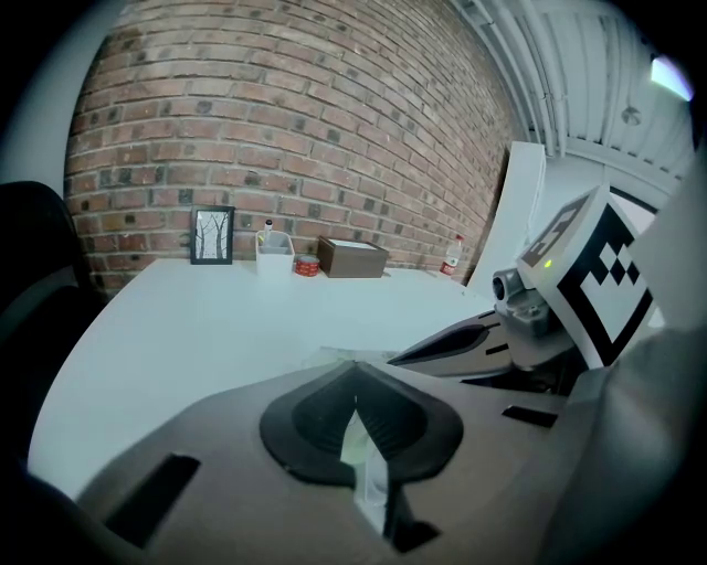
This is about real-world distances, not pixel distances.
Prompt: Distance from the spot at pixel (343,138) to the spot at pixel (493,242)?
Response: 1.274 m

Prompt: In this picture, how far from the camera is the spot at pixel (298,228)?
Response: 0.482 m

Prompt: Please report the distance between the lens and the spot at pixel (493,242).
Response: 1.041 m

Prompt: the depth at the spot at pixel (207,289)?
Response: 0.270 m

